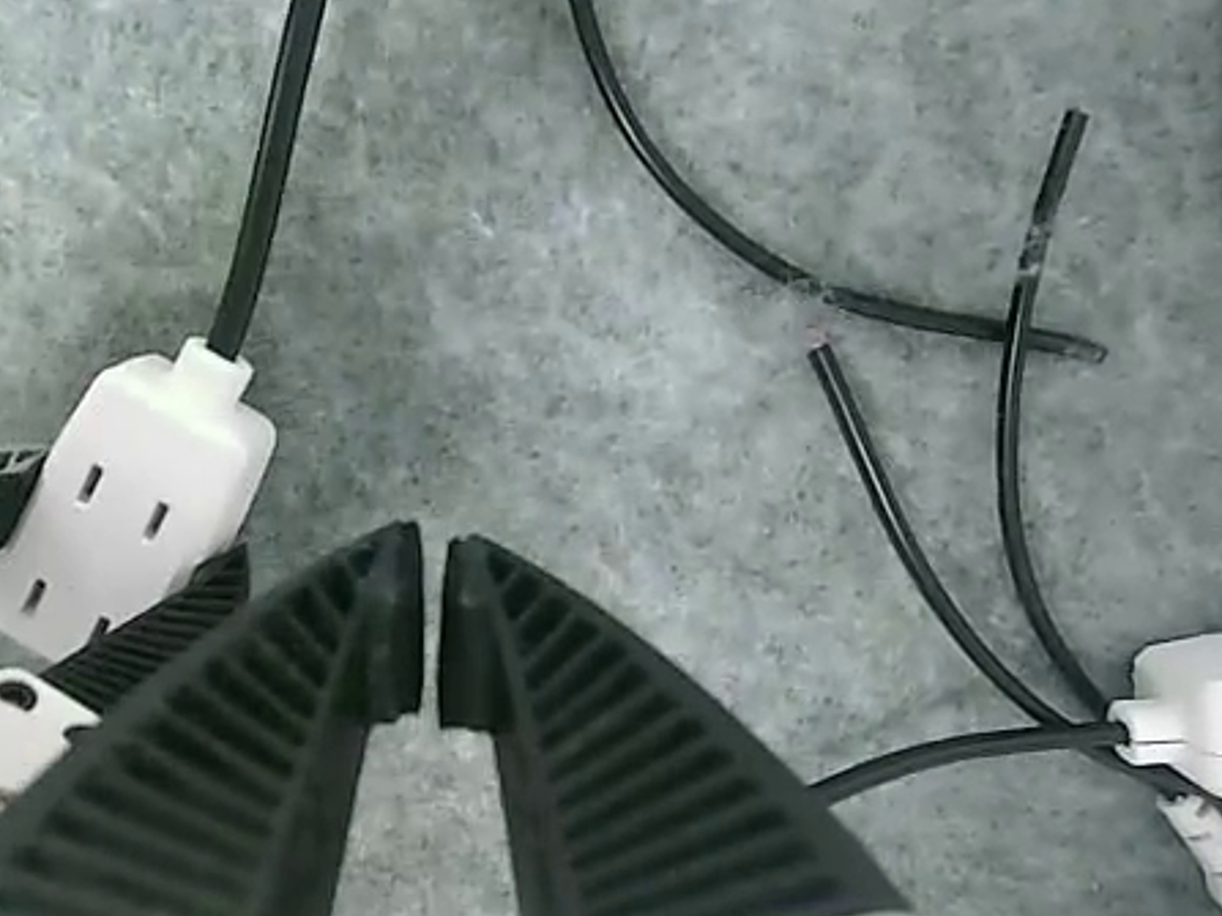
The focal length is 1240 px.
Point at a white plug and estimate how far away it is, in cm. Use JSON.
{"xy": [157, 463], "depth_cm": 19.2}
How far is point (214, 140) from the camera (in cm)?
21.5
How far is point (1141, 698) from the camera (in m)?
0.223
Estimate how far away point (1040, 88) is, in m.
0.209
